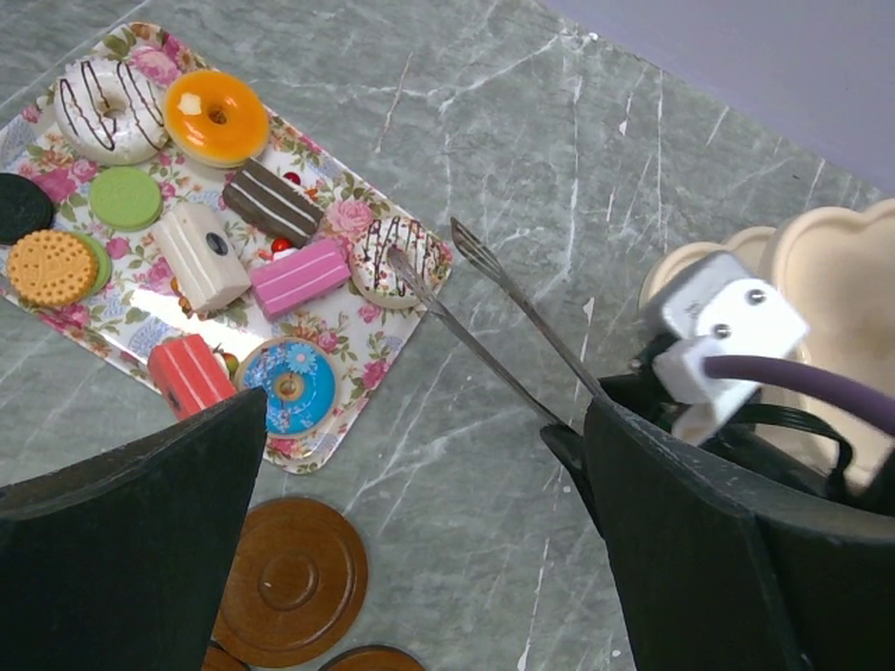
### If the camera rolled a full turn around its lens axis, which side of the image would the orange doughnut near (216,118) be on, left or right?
left

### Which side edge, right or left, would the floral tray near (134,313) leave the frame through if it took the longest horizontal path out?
right

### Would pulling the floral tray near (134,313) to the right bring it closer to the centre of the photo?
yes

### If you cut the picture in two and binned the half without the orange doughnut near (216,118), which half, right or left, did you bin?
right

